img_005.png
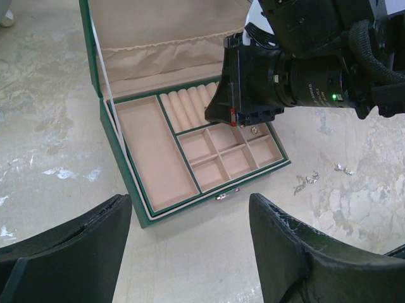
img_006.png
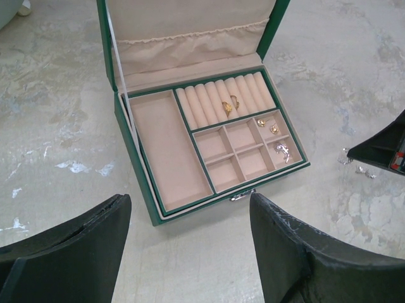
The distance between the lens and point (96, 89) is 39.1 cm.
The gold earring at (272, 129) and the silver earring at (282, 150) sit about 3.5 cm from each other.
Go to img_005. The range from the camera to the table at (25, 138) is 35.5 cm.
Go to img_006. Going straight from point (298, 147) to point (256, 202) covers 28.3 cm.
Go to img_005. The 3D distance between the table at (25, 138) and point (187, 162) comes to 21.5 cm.
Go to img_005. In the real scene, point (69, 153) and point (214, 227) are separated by 22.7 cm, point to point.
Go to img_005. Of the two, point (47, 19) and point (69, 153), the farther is point (47, 19).
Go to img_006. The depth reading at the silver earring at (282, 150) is 39.5 cm.
